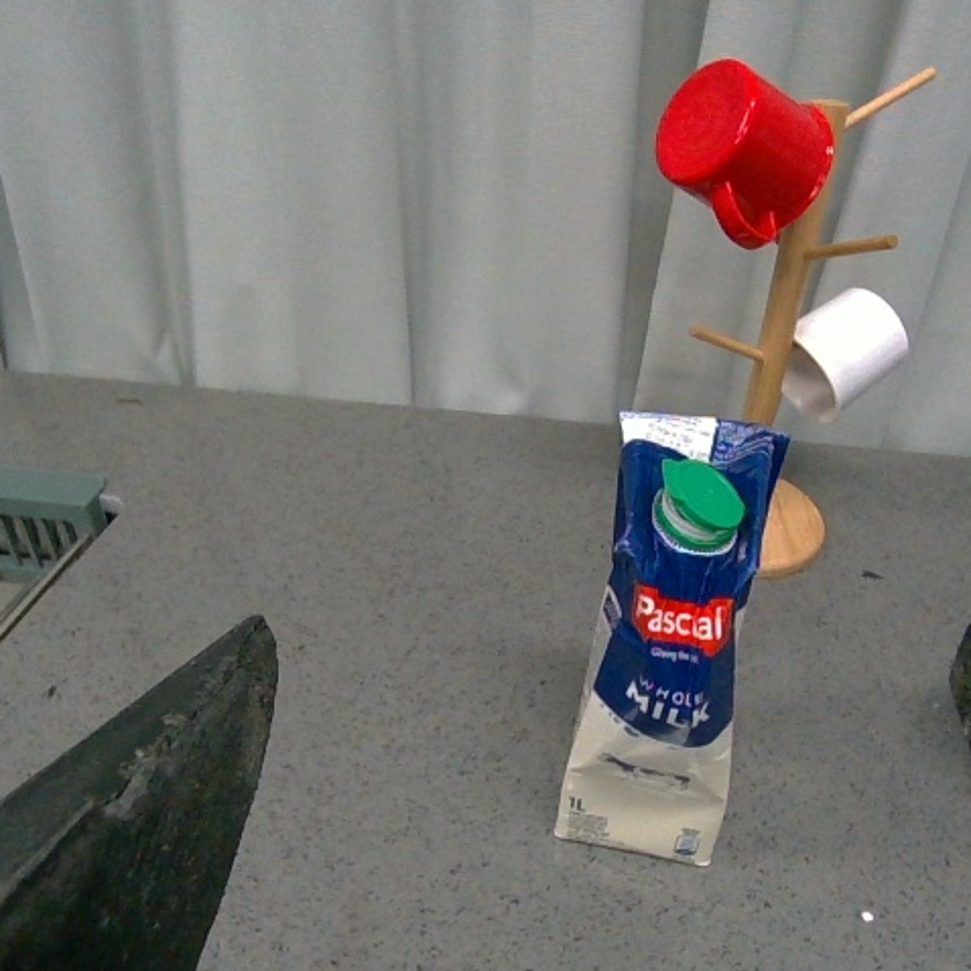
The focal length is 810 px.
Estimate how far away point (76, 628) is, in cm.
48.1
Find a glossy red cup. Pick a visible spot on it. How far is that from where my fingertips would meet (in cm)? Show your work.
Where the fingertips would meet: at (615, 647), depth ≈ 10.2 cm
Glossy red cup: at (742, 149), depth ≈ 39.6 cm
Ahead = object depth - fingertip depth = 39.6 - 10.2 = 29.4 cm
Right of the fingertips ≈ 9.2 cm
Down from the fingertips ≈ -19.0 cm
Straight-line distance = √(ahead² + right² + down²) = √(29.4² + 9.2² + (-19.0)²) = 36.2 cm
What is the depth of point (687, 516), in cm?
28.1
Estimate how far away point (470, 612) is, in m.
0.511
